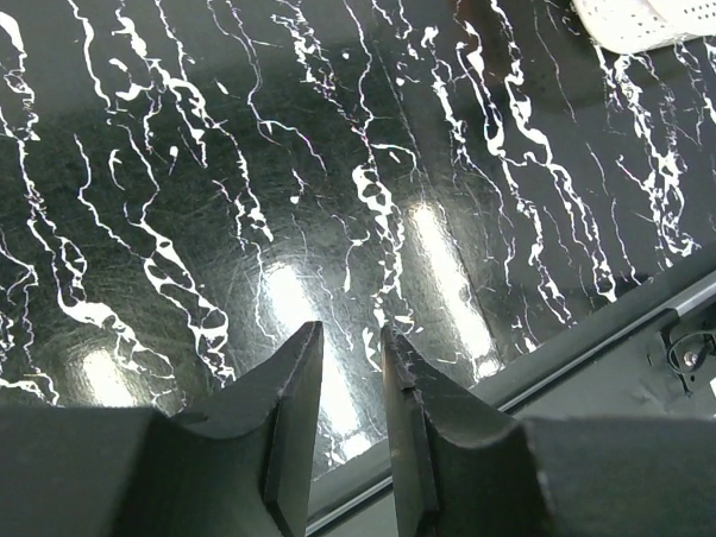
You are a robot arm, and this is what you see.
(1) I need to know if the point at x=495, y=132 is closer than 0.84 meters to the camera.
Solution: yes
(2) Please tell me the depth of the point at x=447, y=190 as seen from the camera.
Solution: Its depth is about 0.391 meters.
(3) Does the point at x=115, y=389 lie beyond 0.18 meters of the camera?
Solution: yes
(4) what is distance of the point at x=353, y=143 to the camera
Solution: Looks like 0.366 meters.
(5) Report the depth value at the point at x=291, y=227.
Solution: 0.346 meters or so.
